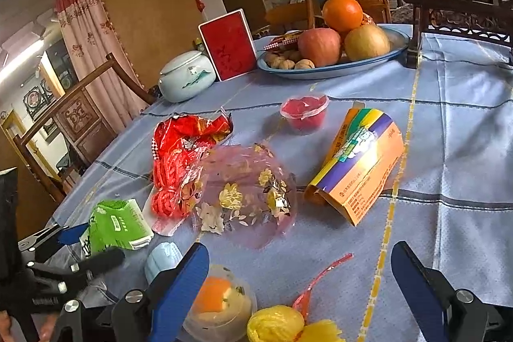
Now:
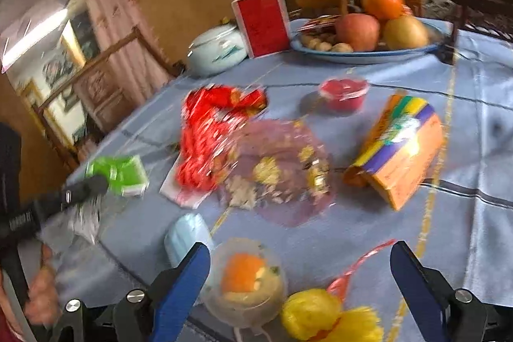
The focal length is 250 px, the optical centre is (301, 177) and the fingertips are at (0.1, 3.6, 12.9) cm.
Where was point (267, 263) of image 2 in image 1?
[233, 284]
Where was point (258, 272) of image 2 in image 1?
[225, 293]
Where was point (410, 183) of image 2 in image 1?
[368, 196]
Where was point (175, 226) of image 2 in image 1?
[152, 254]
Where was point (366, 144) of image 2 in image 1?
[326, 160]
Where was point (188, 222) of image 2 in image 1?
[164, 250]
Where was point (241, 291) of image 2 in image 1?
[211, 311]
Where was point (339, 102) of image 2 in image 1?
[300, 121]
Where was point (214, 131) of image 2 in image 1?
[184, 160]
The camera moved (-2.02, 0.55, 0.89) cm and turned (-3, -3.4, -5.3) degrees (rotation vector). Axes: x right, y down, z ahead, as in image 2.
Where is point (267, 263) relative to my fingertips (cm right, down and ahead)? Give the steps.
Match in image 1: (233, 284)
Lens distortion: too large to triangulate
Estimated depth ≈ 13.7 cm
Right of the camera ≈ -2.0 cm
Down from the camera ≈ 5.0 cm
Offset = (right, down, depth) − fingertips = (-2.0, 5.0, 13.7) − (0.1, 3.6, 12.9) = (-2.1, 1.4, 0.8) cm
If I closed now, would that point be between the fingertips? maybe
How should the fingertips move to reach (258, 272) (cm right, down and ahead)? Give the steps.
Match in image 1: (225, 293)
Lens distortion: too large to triangulate
Estimated depth ≈ 13.1 cm
Right of the camera ≈ -2.4 cm
Down from the camera ≈ 5.3 cm
Offset = (right, down, depth) − fingertips = (-2.4, 5.3, 13.1) − (0.1, 3.6, 12.9) = (-2.5, 1.7, 0.2) cm
If I closed now, would that point be between the fingertips? maybe
